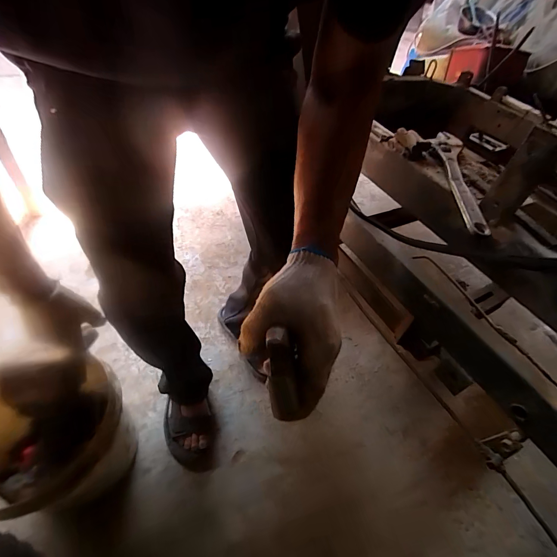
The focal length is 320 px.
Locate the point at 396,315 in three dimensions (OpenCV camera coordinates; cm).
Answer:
(29.6, 9.3, 77.7)

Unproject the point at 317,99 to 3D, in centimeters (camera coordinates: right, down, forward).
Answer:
(4.4, -19.8, 34.9)

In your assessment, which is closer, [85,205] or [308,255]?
[308,255]

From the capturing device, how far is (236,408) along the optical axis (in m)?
0.85

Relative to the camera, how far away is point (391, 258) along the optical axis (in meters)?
0.67

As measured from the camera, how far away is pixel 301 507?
2.359 ft

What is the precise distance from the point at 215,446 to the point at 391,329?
1.737 ft

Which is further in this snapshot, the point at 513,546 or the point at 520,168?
the point at 513,546

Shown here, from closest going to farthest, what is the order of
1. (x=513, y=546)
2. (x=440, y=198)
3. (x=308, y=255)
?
(x=308, y=255)
(x=440, y=198)
(x=513, y=546)

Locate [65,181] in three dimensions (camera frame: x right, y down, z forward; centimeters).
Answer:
(-27.0, -12.3, 41.1)

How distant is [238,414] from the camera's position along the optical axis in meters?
0.84

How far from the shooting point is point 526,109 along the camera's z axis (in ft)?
2.92

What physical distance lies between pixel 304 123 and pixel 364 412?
80.6 centimetres

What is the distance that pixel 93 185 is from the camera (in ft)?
1.38

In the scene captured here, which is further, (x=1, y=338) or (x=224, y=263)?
(x=224, y=263)

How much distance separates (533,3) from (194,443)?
2.76 meters

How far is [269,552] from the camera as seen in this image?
66.0cm

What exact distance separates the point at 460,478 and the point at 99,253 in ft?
3.02

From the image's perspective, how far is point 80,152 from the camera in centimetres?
40.8

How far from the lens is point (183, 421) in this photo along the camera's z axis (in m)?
0.77

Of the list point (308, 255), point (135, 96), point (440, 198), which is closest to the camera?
point (308, 255)

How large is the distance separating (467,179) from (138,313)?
0.59 metres

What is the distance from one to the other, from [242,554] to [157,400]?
1.308 ft
